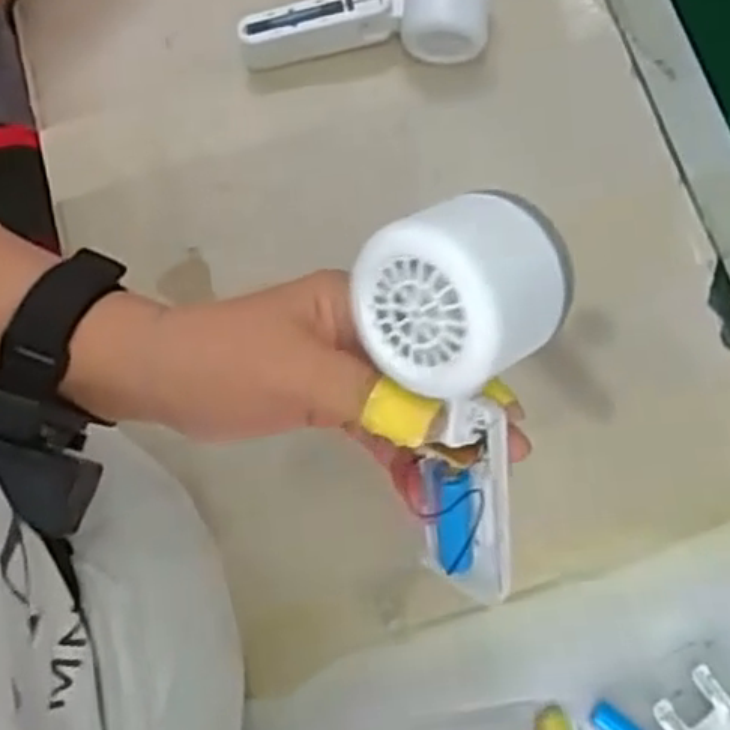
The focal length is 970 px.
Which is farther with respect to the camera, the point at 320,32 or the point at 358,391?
the point at 320,32

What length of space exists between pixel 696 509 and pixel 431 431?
315mm

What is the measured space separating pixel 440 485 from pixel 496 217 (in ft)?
0.359

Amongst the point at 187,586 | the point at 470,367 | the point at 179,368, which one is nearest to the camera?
the point at 470,367

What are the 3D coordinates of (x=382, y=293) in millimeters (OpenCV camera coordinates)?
(6, -24, 315)

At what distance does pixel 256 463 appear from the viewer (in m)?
0.600

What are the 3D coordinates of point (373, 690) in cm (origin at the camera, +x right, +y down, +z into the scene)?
(0.5, 18.1, 58.5)

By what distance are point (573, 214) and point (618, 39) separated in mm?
127

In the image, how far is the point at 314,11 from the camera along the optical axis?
619 mm

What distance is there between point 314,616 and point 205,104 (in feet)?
1.111

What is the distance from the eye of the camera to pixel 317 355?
0.344 m

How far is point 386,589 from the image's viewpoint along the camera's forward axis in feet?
1.951

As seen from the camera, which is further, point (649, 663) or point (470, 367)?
point (649, 663)

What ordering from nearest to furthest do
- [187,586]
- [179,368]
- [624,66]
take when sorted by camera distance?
[179,368] → [187,586] → [624,66]

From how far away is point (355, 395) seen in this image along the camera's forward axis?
33.7 cm

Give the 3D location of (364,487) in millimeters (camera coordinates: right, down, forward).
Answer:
(0, 71, 597)

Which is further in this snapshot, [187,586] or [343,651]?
[343,651]

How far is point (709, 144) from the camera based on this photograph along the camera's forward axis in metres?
0.636

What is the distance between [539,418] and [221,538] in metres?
0.205

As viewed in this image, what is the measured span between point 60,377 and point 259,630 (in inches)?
10.99

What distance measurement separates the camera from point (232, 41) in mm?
651

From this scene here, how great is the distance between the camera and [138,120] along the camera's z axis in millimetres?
654

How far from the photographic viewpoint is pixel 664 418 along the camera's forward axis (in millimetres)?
599
